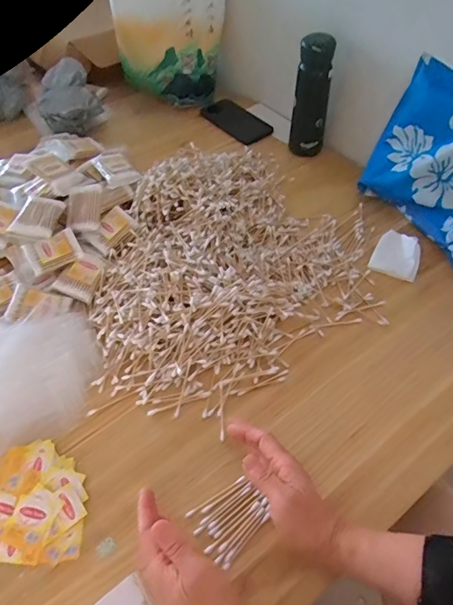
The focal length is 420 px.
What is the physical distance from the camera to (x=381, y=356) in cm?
52.5

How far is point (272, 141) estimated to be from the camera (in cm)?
79.7

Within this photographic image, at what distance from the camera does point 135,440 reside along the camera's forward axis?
0.47 metres

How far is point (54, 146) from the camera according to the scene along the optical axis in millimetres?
705

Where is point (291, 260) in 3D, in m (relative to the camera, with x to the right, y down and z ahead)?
(0.094, -0.060, 0.604)

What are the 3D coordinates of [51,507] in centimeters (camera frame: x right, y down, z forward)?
(-17.8, 20.8, 42.5)

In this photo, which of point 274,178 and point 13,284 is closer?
point 13,284

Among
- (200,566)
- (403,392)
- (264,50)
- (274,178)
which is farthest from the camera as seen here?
(264,50)

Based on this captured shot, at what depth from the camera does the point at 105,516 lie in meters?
0.43

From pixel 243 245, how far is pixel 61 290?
268 millimetres

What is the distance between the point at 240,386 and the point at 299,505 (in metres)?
0.17

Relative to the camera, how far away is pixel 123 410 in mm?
492

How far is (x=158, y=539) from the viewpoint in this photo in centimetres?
34.7

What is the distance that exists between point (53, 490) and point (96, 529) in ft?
0.20

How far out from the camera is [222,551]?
0.40 meters

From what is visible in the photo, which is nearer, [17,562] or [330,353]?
[17,562]

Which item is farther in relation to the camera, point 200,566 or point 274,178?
point 274,178

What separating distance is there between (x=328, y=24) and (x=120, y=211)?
0.45 m

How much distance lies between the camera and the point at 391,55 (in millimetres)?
605

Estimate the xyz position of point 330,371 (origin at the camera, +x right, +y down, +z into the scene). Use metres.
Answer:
(0.130, 0.086, 0.522)

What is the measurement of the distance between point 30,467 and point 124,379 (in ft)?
0.44

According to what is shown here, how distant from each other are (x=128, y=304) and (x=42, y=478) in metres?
0.22

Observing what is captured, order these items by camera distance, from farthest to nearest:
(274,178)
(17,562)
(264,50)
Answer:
(264,50)
(274,178)
(17,562)
